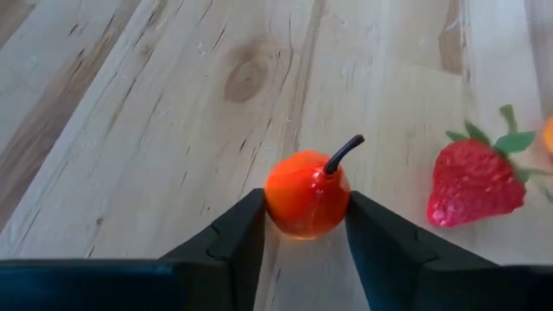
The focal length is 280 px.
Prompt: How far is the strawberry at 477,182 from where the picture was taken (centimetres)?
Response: ~9.9 centimetres.

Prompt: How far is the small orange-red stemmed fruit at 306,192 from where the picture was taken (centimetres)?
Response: ~9.1 centimetres.

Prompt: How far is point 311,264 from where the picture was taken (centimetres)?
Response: ~10.6 centimetres.

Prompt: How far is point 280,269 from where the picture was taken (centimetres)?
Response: ~10.4 centimetres.

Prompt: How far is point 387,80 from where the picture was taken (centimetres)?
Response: ~14.3 centimetres.

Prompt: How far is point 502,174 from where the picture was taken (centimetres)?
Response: ~9.5 centimetres.

